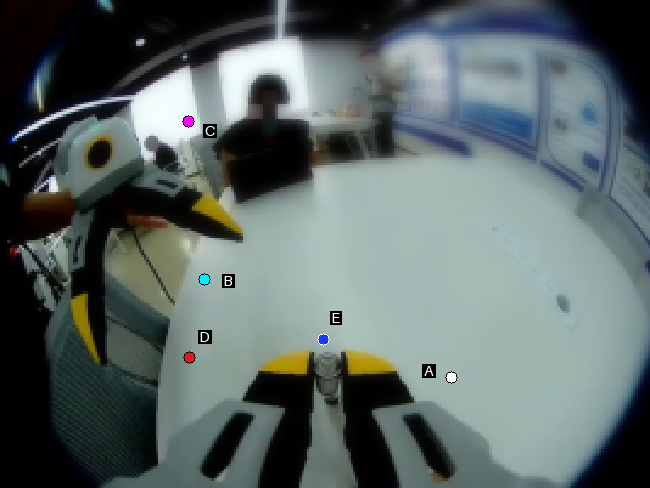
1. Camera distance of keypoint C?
312.6cm
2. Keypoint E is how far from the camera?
22.0cm
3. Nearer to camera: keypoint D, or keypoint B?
Keypoint D
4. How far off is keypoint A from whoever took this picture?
16.3cm
